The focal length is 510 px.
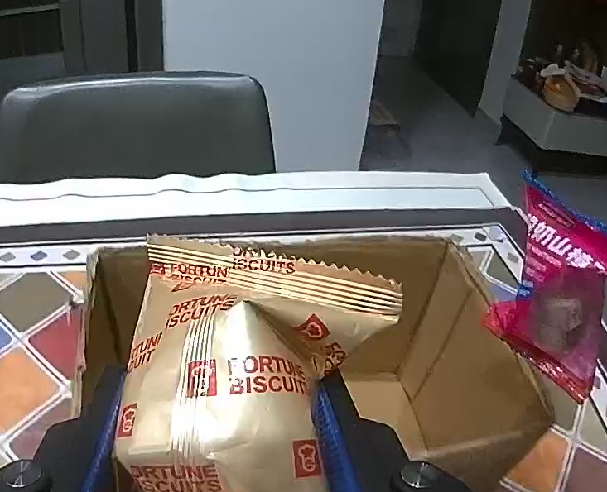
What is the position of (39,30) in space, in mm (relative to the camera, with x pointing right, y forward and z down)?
(-1613, 2687, -1387)

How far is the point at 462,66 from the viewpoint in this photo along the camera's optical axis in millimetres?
2841

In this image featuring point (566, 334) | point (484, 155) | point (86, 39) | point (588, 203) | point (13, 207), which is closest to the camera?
point (566, 334)

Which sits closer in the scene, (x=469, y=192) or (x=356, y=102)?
(x=469, y=192)

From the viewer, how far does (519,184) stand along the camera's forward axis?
2.216 m

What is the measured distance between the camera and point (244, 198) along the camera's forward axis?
0.599 metres

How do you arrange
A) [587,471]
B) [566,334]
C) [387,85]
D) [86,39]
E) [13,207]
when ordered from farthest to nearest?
1. [387,85]
2. [86,39]
3. [13,207]
4. [587,471]
5. [566,334]

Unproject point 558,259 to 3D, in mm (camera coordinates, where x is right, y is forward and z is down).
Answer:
(90, 164, 4)

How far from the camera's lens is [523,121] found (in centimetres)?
224.7

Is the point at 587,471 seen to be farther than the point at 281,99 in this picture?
No

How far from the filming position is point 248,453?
80mm

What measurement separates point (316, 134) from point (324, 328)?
1426 millimetres

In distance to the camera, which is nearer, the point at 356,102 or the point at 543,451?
the point at 543,451

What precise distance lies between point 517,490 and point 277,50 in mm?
1207

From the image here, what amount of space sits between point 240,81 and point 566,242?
55.2cm

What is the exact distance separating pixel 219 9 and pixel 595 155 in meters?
2.071

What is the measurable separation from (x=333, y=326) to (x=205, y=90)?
586 millimetres

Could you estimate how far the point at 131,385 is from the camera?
0.094 meters

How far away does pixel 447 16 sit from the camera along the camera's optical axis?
115.43 inches

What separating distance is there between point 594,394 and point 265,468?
18.20 inches

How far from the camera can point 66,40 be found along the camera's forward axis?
53.57 inches

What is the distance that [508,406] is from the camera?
0.266 m

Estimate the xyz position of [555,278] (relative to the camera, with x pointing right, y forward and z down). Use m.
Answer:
(0.089, 0.163, 0.011)
